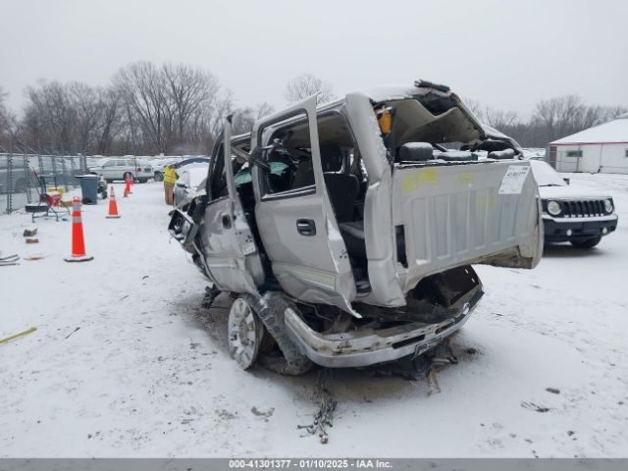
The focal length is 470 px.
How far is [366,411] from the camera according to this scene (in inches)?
136

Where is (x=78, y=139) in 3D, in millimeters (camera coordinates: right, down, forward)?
(-32133, -13081, 63625)

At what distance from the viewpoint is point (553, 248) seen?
9.10m

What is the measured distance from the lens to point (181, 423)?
334 centimetres

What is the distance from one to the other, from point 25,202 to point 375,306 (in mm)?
15615

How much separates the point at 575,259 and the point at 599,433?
578 centimetres

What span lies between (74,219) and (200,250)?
419cm

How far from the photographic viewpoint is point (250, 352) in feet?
13.3

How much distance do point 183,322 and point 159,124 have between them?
69.9m

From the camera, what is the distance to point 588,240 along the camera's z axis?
886cm

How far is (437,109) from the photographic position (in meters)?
3.97

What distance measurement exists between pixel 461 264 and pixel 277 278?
1.54 m

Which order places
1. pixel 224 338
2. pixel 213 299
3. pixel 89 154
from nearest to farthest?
1. pixel 224 338
2. pixel 213 299
3. pixel 89 154

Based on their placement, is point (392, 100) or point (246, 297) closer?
point (392, 100)

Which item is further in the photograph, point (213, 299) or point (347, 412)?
point (213, 299)

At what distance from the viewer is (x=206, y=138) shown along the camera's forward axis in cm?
6512

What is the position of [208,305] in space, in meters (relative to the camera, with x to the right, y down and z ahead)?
(-1.33, 0.88, 5.87)

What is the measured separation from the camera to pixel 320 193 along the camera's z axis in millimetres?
3271

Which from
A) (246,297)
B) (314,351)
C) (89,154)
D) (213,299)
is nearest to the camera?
(314,351)

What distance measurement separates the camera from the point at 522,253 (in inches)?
165

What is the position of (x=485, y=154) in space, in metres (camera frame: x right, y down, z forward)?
(1.59, -0.75, 4.32)

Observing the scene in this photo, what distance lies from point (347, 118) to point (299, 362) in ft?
6.36
